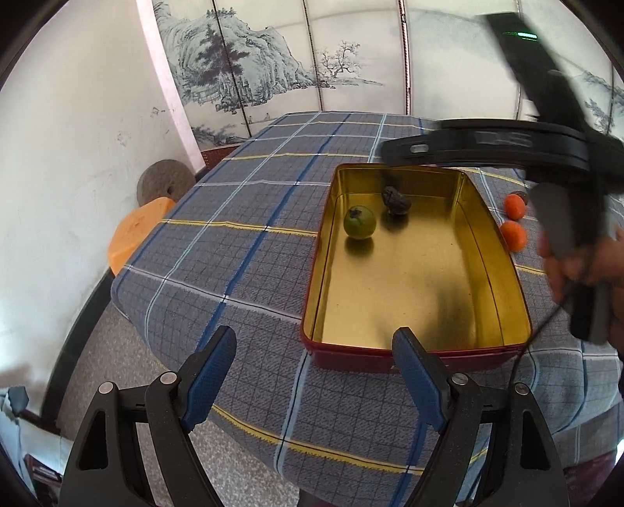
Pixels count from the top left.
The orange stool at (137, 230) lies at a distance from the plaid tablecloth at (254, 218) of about 64.6 cm.
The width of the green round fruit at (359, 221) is 3.5 cm.
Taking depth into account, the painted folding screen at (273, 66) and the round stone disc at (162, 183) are 99.3 cm apart.
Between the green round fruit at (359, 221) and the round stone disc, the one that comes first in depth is the green round fruit.
